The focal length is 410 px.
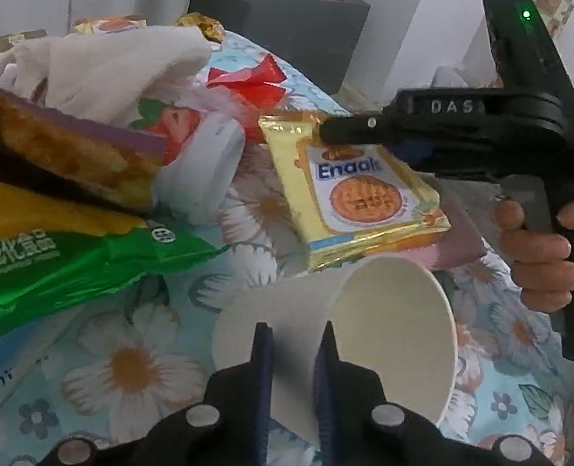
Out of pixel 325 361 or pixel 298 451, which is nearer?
pixel 325 361

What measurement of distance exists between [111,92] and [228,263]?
10.4 centimetres

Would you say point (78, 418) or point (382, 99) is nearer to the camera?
point (78, 418)

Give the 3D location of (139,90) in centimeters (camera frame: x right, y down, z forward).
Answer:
(-6.2, -6.0, 15.8)

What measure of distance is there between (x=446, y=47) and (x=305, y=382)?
6.101 feet

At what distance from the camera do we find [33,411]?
134 mm

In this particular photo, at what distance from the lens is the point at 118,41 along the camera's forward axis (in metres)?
0.168

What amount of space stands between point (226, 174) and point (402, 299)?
0.365 feet

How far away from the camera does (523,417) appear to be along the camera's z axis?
0.191 m

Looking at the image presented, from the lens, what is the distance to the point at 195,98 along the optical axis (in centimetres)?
21.2

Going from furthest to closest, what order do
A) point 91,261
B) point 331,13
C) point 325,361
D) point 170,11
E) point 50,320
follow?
point 331,13, point 170,11, point 50,320, point 91,261, point 325,361

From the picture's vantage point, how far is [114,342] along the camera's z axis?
0.170 m

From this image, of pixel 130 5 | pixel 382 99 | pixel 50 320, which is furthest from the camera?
pixel 382 99

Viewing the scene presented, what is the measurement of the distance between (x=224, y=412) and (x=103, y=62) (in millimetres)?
155

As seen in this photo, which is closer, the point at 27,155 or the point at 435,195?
the point at 27,155

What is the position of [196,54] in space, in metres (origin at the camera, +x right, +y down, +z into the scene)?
(-0.042, -0.083, 0.178)

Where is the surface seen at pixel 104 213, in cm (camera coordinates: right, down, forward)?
(-6.9, -0.7, 14.6)

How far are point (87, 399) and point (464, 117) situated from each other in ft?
0.677

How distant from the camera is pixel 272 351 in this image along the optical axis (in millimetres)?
108

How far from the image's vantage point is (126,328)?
17.7 cm

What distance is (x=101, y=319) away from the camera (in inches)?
6.91

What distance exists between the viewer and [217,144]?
0.645ft

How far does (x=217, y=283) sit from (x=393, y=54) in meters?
1.494
